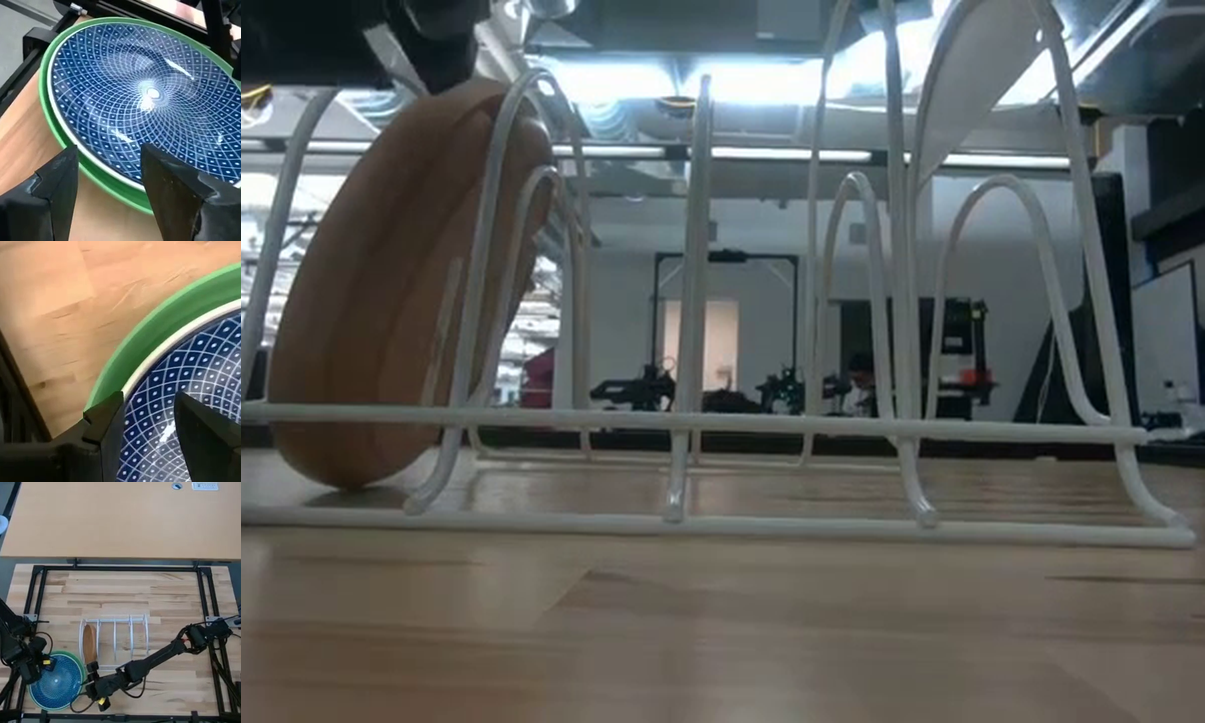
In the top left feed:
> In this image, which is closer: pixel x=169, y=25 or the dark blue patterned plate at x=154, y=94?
the dark blue patterned plate at x=154, y=94
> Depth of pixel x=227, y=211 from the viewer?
approximately 5.3 cm
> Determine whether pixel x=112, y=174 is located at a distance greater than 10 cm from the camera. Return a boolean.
true
